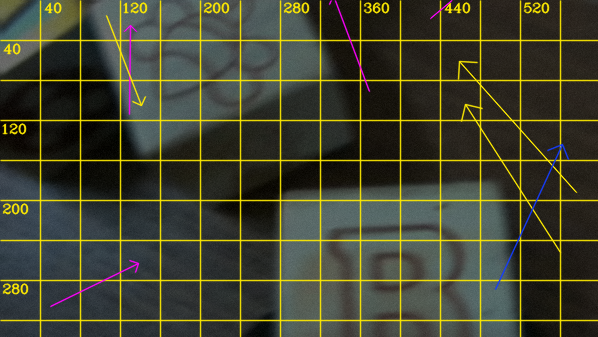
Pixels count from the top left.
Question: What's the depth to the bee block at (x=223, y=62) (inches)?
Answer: 3.5

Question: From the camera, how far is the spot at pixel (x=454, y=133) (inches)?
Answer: 4.3

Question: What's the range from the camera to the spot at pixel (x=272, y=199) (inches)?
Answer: 4.4

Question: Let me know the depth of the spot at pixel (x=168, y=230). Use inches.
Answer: 4.5

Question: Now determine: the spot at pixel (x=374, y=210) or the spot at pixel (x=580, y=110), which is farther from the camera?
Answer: spot at pixel (x=580, y=110)

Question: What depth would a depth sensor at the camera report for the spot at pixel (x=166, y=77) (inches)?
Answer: 3.6

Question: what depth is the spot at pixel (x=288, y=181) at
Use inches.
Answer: 4.5

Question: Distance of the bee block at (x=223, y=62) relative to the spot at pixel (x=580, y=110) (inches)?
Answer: 2.7

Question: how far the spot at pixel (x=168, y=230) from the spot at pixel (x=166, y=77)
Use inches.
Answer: 1.4

